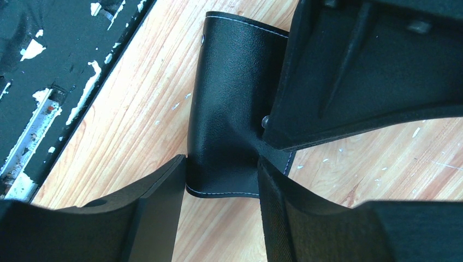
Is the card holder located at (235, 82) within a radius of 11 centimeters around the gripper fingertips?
Yes.
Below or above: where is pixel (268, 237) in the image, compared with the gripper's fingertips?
Below.
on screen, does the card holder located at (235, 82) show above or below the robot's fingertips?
Above.
